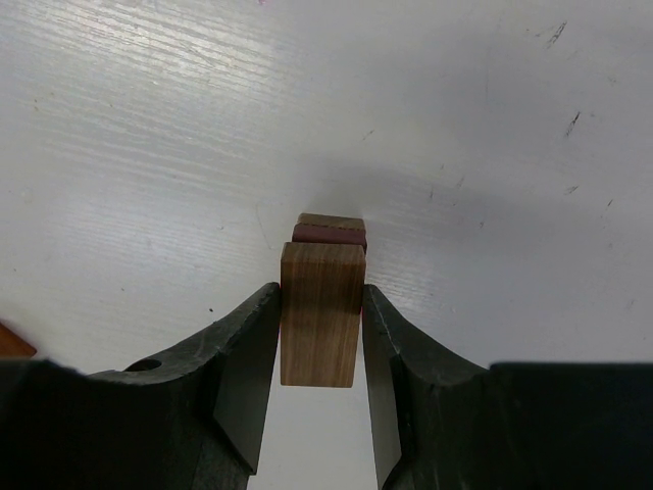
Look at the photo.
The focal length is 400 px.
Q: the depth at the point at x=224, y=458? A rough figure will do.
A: 8 cm.
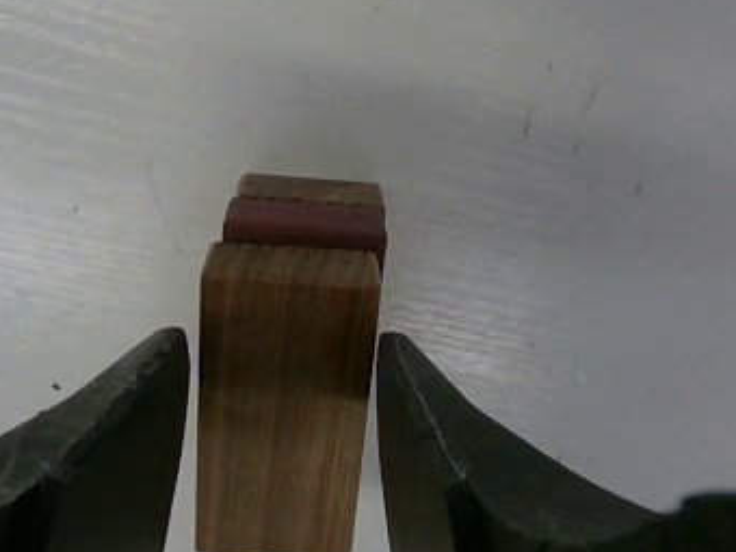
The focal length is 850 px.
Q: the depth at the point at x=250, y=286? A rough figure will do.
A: 14 cm.
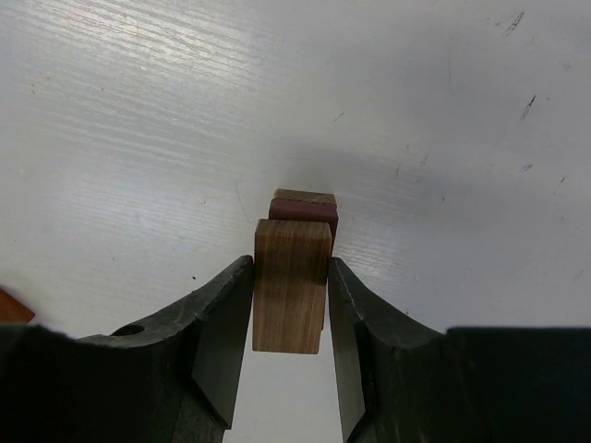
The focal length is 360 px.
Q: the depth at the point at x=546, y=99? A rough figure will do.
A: 16 cm.
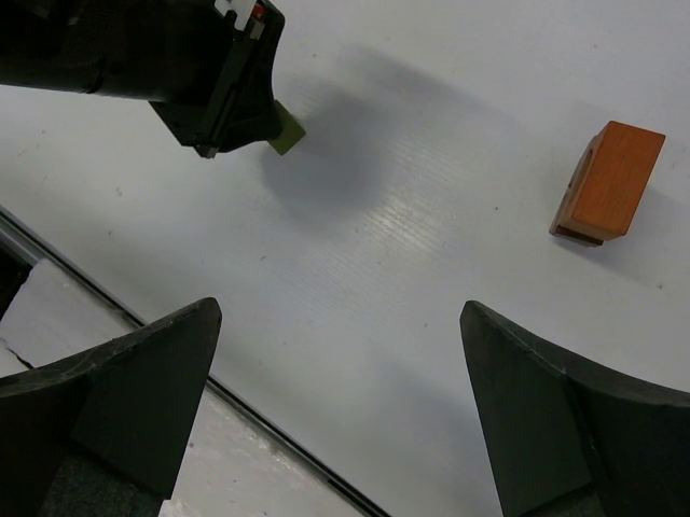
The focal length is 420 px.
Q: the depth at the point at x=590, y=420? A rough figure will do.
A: 7 cm.
